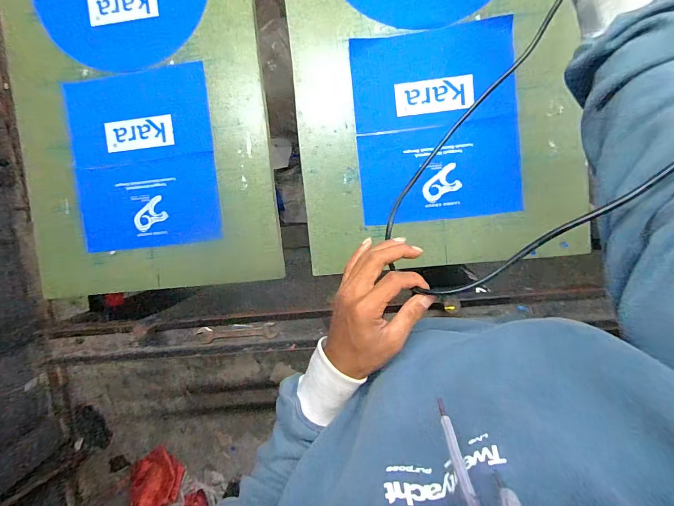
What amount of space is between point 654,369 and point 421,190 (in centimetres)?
37.6

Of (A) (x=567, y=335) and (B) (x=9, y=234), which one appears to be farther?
(B) (x=9, y=234)

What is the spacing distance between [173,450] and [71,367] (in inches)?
21.36

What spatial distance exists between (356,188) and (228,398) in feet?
4.14

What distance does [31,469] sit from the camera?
4.282 ft

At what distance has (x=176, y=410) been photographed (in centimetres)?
144.1

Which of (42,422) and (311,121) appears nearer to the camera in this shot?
(311,121)

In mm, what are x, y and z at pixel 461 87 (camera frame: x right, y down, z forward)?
(194, -260, 543)

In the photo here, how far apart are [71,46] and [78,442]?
1605 mm

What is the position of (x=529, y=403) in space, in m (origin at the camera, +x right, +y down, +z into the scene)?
(0.141, 0.111, 0.263)

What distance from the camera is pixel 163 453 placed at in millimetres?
1436

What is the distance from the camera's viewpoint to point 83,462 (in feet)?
4.82

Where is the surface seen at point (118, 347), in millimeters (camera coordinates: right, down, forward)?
(-389, 168, 603)

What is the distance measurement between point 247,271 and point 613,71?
1.775 feet

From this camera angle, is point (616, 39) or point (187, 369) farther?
point (187, 369)

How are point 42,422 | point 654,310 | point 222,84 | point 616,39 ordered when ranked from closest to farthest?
point 654,310, point 616,39, point 222,84, point 42,422

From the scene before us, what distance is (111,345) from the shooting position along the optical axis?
600 millimetres

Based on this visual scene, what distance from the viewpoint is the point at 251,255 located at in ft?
1.97

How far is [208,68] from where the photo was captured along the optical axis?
0.55 m

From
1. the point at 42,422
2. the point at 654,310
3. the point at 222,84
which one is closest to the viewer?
the point at 654,310

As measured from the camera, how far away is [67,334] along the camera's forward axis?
0.60 m

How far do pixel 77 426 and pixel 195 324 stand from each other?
1.35m

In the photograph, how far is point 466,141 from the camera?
560 millimetres
